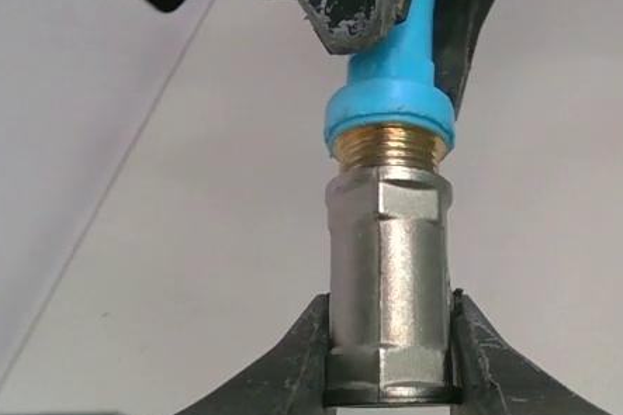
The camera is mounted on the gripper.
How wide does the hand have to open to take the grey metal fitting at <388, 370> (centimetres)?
It's about 2.3 centimetres across.

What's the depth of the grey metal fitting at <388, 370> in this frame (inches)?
The camera is 4.3 inches from the grey metal fitting at <388, 370>.

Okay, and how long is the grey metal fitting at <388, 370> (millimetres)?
45 millimetres or so.

